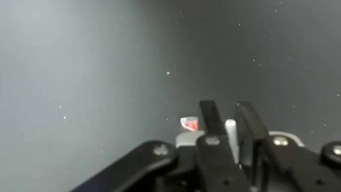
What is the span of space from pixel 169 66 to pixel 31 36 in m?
0.16

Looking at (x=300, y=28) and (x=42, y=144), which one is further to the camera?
(x=300, y=28)

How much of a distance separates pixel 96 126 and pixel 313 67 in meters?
0.24

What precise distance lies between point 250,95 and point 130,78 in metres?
0.13

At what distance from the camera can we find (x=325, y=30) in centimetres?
41.4

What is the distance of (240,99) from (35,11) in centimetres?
25.5

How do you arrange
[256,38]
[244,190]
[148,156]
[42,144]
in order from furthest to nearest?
1. [256,38]
2. [42,144]
3. [148,156]
4. [244,190]

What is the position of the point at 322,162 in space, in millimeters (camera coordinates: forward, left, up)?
(121, -49, -21)

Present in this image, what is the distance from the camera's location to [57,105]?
0.39 meters

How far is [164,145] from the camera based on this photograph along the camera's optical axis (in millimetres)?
124

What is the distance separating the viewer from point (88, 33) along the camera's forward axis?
0.41m

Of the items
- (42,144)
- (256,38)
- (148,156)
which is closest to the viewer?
(148,156)

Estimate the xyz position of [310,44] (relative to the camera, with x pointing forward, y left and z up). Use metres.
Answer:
(0.410, -0.155, 0.057)

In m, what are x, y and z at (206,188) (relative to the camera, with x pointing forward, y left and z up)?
(0.096, -0.009, -0.024)

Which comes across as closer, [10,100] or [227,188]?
[227,188]

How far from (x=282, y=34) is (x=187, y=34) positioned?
107mm

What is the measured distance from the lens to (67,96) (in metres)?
0.39

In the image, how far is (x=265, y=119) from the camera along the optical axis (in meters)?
0.39

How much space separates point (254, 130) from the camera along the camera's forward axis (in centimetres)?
14.1

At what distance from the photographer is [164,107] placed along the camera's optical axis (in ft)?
1.28

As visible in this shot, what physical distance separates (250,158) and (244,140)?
11 mm

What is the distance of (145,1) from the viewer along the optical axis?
1.390 ft

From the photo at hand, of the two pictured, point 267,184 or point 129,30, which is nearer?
point 267,184
